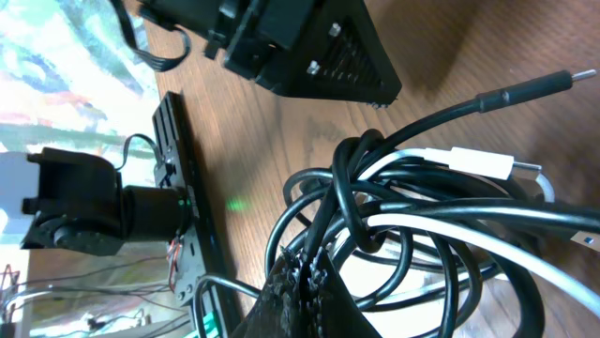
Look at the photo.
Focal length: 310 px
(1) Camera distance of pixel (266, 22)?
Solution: ~4.7 inches.
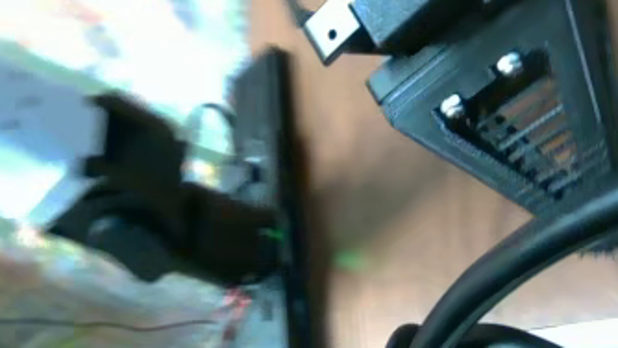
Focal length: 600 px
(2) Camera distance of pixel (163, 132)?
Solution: ~15.0 inches.
